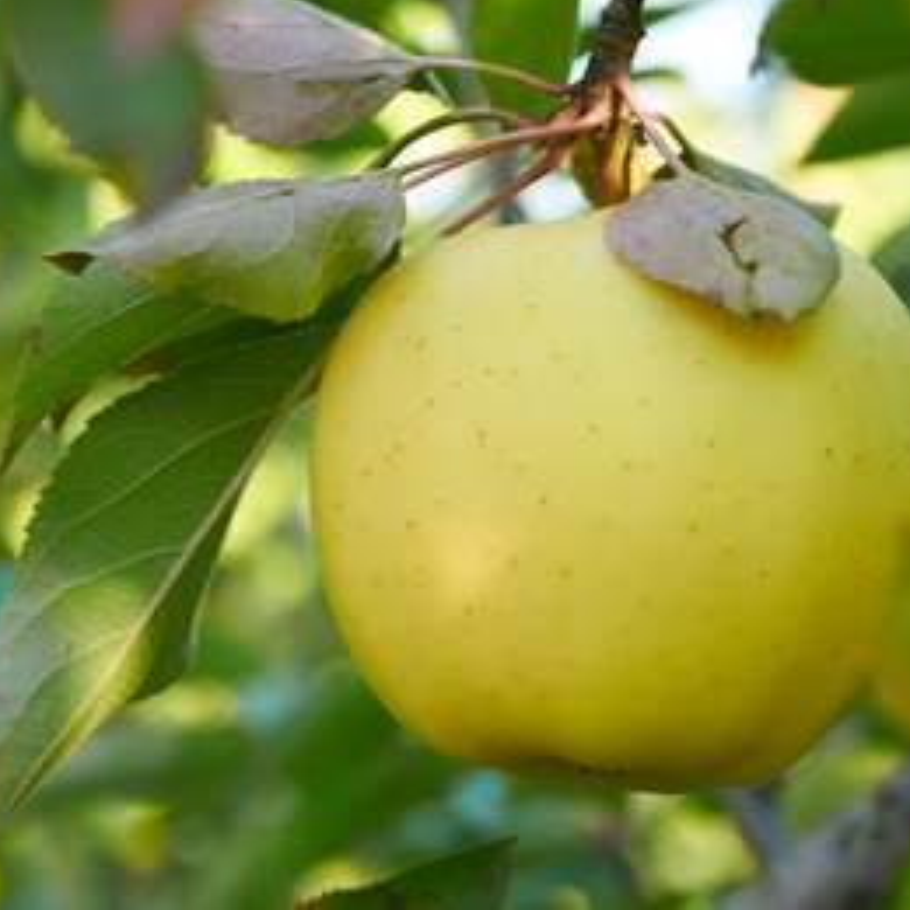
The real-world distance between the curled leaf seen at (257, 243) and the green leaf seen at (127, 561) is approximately 56 millimeters.
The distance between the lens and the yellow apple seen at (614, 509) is 300 millimeters.
